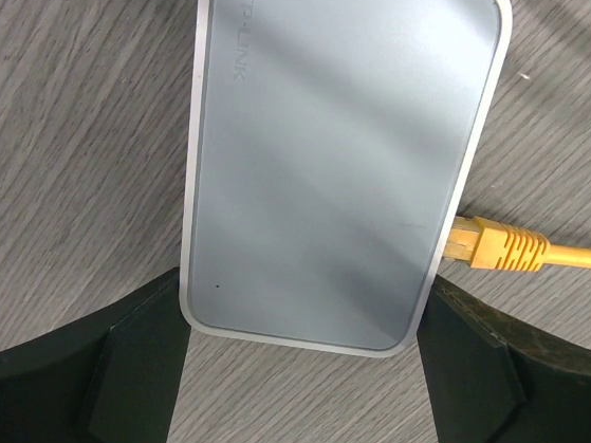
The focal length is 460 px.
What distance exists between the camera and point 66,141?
0.13 metres

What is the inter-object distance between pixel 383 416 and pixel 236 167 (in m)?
0.12

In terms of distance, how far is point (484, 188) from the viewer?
139 millimetres

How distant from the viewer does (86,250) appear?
5.86 inches

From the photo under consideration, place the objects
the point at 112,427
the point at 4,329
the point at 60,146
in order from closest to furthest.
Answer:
the point at 112,427 → the point at 60,146 → the point at 4,329

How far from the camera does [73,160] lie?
13.6 cm

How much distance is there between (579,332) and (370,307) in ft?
0.31

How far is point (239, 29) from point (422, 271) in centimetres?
7.2

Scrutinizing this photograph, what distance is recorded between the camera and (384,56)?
9.8 cm

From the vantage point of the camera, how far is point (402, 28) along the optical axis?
0.10m

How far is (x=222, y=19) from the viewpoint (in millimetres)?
96

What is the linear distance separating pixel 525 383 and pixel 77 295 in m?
0.14

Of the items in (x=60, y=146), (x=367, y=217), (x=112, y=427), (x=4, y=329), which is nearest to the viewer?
(x=112, y=427)

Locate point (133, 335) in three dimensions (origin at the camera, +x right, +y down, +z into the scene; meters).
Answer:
(-0.035, 0.025, 0.099)

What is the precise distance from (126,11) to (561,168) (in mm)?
132

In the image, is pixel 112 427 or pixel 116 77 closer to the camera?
pixel 112 427

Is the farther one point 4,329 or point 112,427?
point 4,329

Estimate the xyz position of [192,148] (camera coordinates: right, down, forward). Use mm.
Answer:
(-24, -17, 106)

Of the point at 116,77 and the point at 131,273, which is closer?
the point at 116,77

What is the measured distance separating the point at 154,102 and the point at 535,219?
122 mm

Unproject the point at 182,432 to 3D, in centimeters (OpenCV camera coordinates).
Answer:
(-4.5, 8.4, 18.2)

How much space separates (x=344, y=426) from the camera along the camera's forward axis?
18.1cm

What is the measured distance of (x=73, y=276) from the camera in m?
0.15
